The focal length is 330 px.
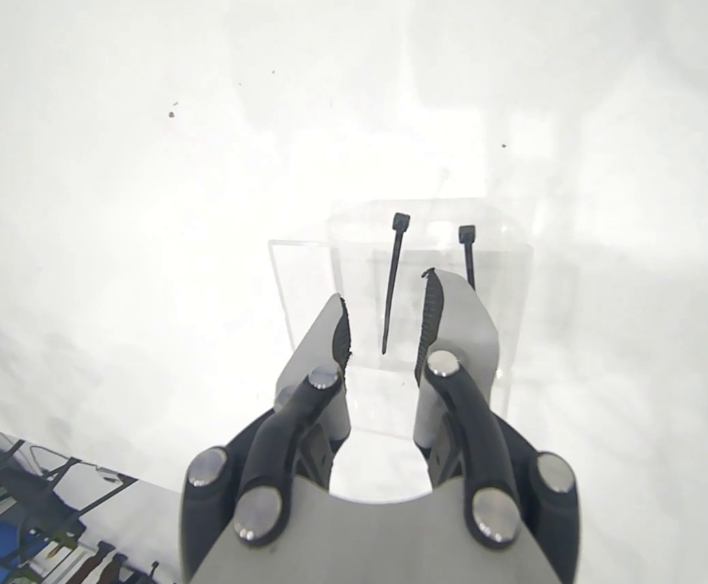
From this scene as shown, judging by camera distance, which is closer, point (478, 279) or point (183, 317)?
point (478, 279)

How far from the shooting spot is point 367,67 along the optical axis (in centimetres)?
11.9

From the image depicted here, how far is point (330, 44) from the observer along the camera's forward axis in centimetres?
12.1

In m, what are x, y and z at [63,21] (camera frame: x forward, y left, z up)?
(0.162, 0.134, 0.126)

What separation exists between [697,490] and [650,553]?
0.061 meters

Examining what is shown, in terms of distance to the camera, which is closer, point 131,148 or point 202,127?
point 202,127

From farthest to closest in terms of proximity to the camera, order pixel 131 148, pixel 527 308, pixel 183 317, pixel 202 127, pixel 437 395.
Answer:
pixel 183 317
pixel 131 148
pixel 202 127
pixel 527 308
pixel 437 395

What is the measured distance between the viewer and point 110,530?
127.48 inches

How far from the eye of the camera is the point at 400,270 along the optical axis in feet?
0.488

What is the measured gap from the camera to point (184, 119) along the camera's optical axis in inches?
6.27

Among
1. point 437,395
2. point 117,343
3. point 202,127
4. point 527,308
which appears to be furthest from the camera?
point 117,343

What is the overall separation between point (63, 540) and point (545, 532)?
520.5cm

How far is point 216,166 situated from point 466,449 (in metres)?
0.167

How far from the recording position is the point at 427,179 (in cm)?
12.7

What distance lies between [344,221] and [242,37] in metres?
0.082

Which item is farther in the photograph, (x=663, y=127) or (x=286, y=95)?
(x=286, y=95)

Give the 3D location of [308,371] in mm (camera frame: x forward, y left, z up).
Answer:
(92, 12, -23)

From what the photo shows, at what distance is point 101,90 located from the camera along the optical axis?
17.1cm

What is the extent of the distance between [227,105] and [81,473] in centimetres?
357.8

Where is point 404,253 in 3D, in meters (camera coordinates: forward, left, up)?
(0.144, -0.026, 0.018)

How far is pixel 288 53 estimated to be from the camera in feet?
0.420

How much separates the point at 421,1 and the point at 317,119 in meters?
0.054

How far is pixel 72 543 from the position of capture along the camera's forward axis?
3514 mm
